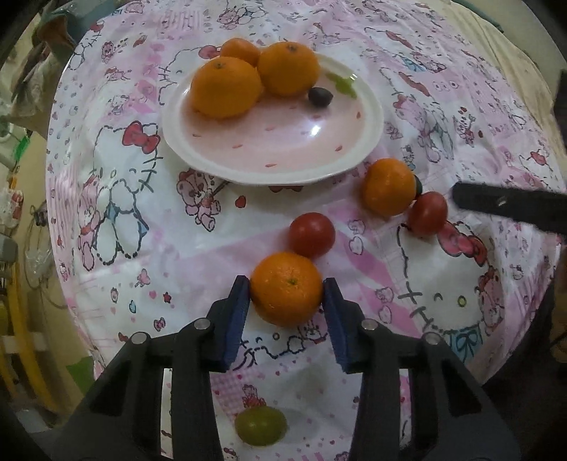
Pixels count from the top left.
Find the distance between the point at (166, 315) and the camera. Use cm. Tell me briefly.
In camera coordinates, the point at (166, 315) has a depth of 12.1 centimetres.
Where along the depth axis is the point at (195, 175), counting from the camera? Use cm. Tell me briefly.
The point at (195, 175) sits 15.7 centimetres from the camera.
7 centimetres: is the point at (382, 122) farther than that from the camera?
Yes
